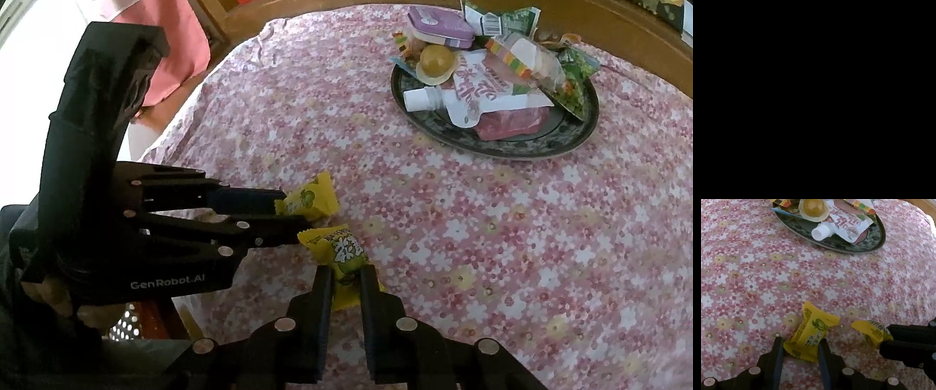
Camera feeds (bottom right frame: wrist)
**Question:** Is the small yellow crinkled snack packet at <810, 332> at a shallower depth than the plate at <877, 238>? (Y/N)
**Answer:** Y

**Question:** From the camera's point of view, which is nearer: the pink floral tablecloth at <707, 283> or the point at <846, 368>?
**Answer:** the point at <846, 368>

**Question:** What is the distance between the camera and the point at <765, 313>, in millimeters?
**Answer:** 125 mm

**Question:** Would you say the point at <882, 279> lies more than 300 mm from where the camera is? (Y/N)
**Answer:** N

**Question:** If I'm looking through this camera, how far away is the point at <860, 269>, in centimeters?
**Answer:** 17.7 cm

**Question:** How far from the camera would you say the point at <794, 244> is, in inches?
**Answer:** 6.5 in

